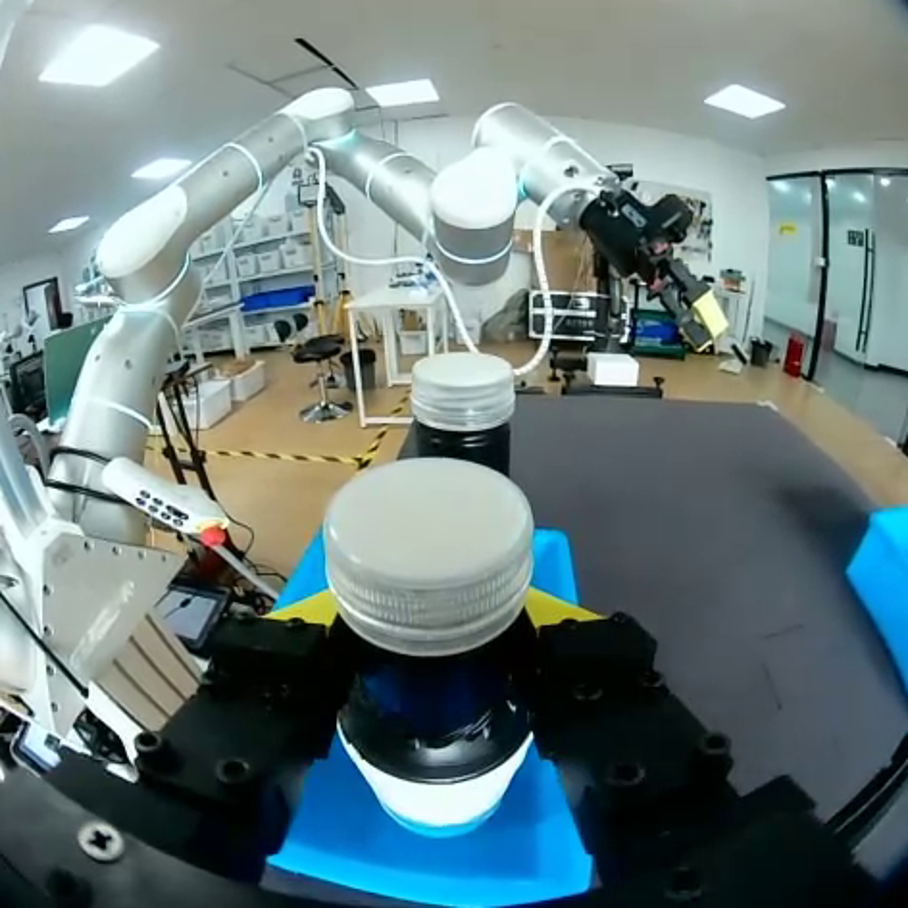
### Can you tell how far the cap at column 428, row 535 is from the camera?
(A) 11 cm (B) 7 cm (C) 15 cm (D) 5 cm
B

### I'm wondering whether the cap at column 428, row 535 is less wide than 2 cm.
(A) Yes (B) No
B

